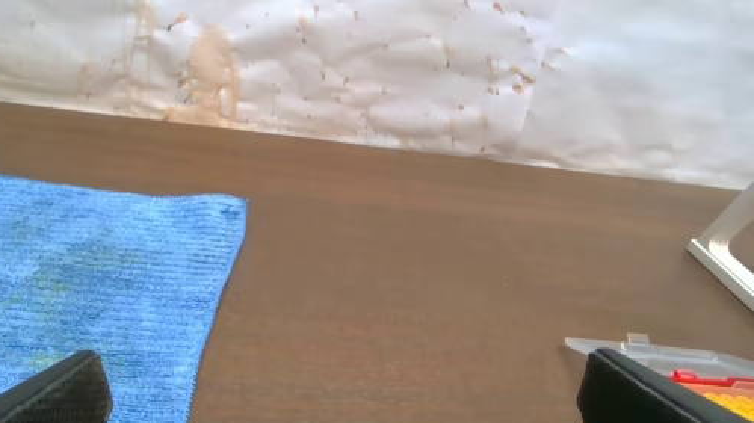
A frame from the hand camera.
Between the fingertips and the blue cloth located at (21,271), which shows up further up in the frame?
the blue cloth located at (21,271)
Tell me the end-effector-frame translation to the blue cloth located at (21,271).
left 0.230 metres, down 0.122 metres and forward 0.196 metres
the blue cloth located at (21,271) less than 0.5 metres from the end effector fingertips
yes
